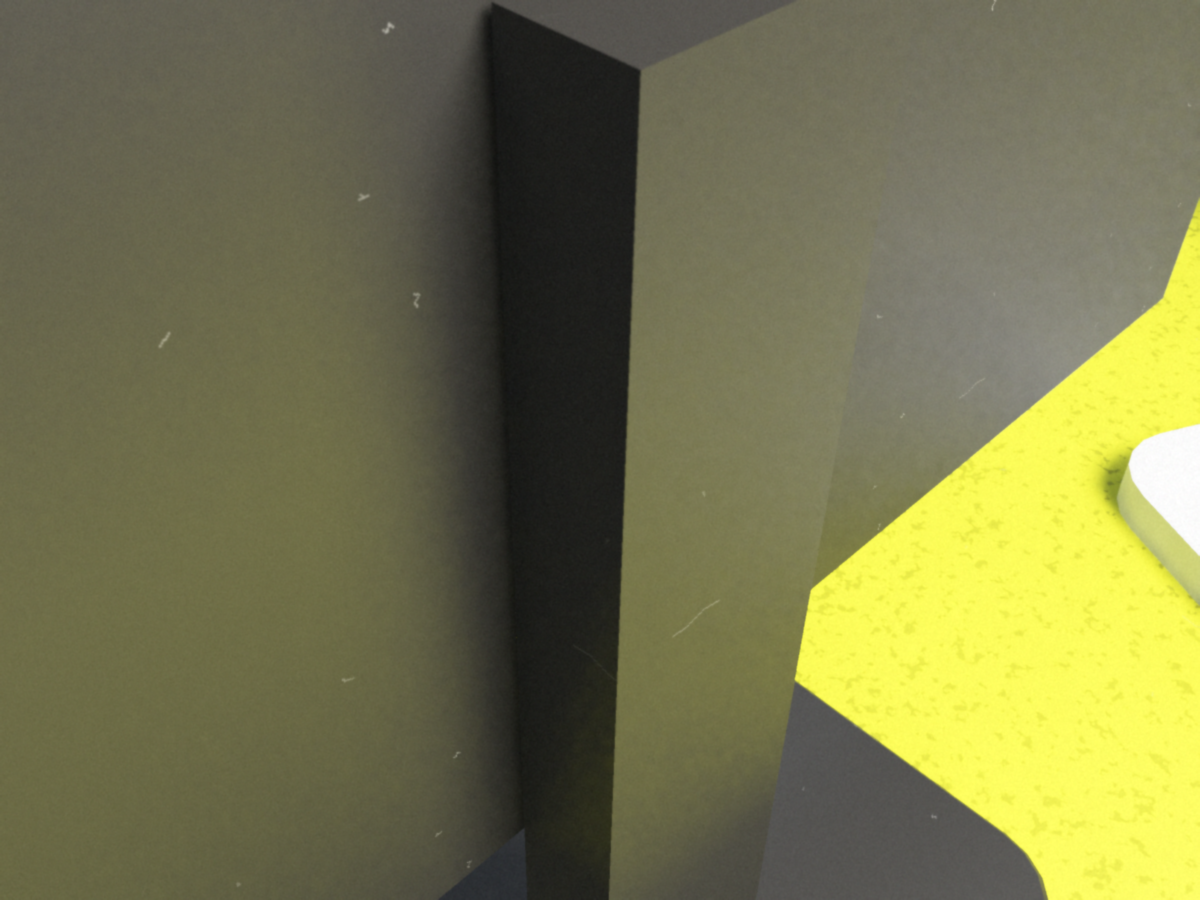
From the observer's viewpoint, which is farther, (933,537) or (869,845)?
(933,537)

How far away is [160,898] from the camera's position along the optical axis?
7.99 inches

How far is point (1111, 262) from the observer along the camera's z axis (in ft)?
1.240

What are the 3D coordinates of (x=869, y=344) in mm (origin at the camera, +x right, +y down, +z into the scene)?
(58, -23, 289)

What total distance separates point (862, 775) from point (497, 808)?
0.540 ft

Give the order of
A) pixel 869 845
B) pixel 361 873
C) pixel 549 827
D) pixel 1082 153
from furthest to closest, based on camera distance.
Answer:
pixel 869 845 > pixel 1082 153 > pixel 549 827 > pixel 361 873

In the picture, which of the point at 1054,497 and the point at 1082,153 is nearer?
the point at 1082,153

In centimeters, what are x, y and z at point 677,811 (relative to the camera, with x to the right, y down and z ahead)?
(1.6, 7.3, 26.8)

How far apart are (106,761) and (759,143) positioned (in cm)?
12.0

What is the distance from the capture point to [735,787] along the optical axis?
28.6cm

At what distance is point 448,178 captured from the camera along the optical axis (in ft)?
0.564

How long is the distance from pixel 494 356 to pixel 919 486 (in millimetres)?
189

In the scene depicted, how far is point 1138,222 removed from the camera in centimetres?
37.8

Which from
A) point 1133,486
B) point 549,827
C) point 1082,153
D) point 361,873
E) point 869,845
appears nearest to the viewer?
point 361,873

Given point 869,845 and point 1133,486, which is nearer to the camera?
point 869,845

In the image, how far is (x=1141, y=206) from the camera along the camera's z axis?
0.373 meters

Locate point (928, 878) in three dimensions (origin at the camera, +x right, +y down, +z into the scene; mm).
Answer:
(92, 120, 373)

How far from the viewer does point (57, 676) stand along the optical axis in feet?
0.542

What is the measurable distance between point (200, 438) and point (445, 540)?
56 millimetres

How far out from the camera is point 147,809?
19.0 centimetres

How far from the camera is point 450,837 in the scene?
0.261 m

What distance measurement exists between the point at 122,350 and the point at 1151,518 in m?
0.418

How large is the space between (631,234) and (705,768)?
140mm
